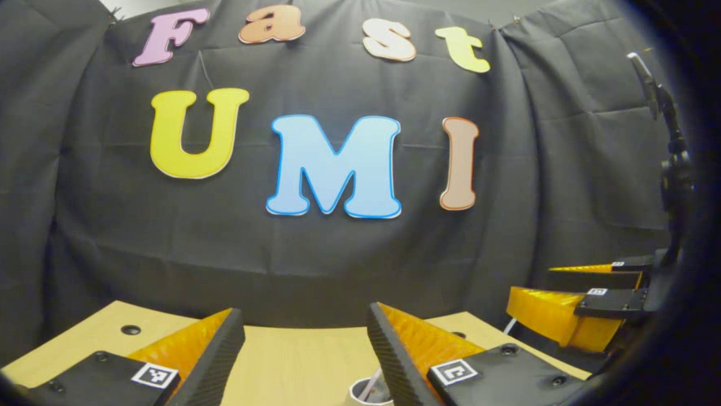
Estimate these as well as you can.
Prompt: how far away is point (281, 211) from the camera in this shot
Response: Approximately 55.9 cm.

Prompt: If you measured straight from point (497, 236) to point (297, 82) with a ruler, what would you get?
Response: About 75.4 cm, straight-line.

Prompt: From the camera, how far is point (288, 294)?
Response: Point (288, 294) sits about 57.7 cm away.

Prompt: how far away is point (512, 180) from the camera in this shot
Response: Around 70.9 cm.

